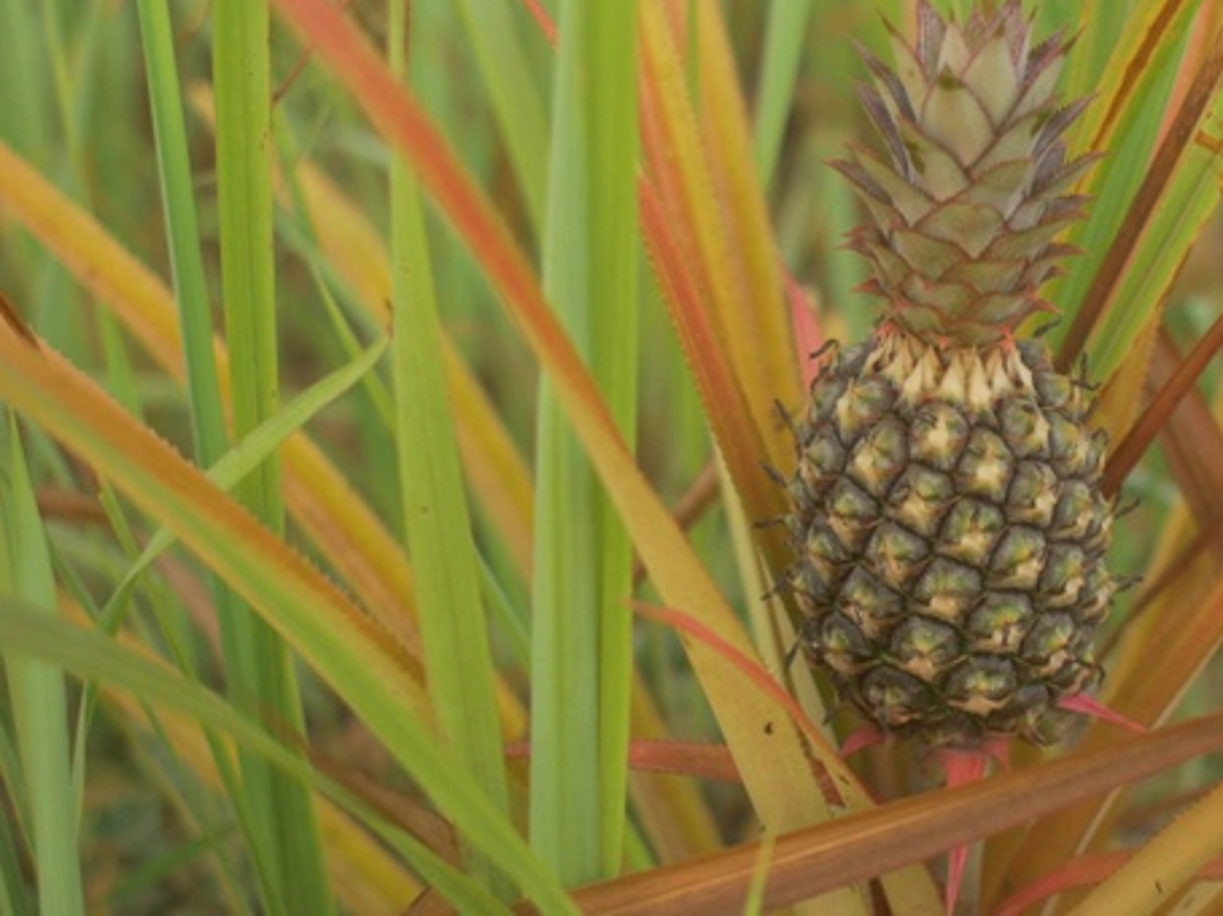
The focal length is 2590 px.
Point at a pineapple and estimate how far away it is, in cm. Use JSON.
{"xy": [954, 413], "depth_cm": 86.0}
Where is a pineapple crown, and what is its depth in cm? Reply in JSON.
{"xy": [965, 176], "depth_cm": 84.6}
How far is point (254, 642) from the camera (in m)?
0.881
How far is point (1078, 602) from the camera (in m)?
0.888
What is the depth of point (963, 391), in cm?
86.6
